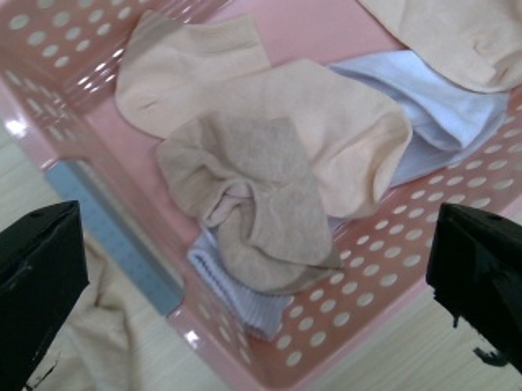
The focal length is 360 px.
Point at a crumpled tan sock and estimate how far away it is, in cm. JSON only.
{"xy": [261, 196], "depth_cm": 20.1}
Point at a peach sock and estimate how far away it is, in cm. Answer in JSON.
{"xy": [204, 69], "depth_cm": 22.0}
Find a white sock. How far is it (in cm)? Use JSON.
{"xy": [441, 114], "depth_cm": 20.0}
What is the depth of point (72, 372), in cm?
23.3
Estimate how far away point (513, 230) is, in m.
0.070
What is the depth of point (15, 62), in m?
0.165
